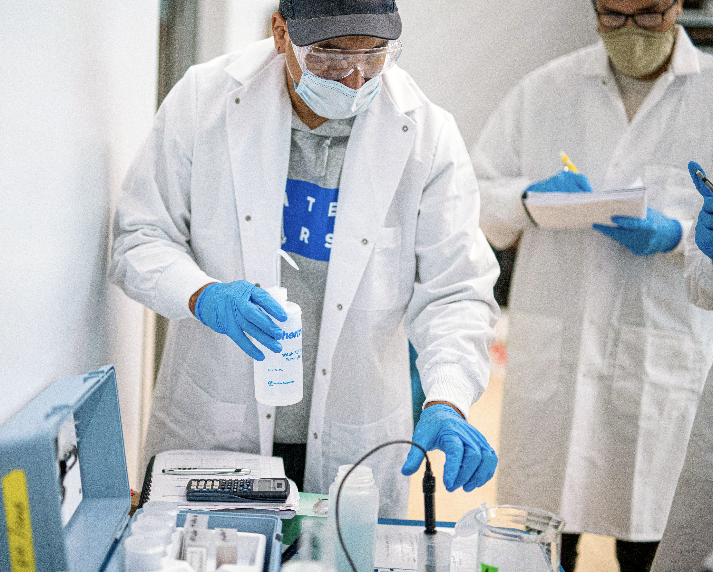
- camera range to the graphing calculator at column 237, row 490: 1.38 metres.
- Euclidean distance the graphing calculator at column 237, row 490 to the blue surgical mask at column 336, row 96: 0.64 metres.
- distance between the blue nitrile glove at column 455, row 448 and the black pen at column 205, row 471: 0.40 metres.
- camera depth of the blue surgical mask at column 336, row 96: 1.53 metres.
- the spot at pixel column 427, row 244 → the white plastic wash bottle at column 288, row 360 length: 0.38 metres.
- estimated 3D distance, the spot at pixel column 327, row 139 to the spot at pixel column 238, row 180: 0.17 metres.
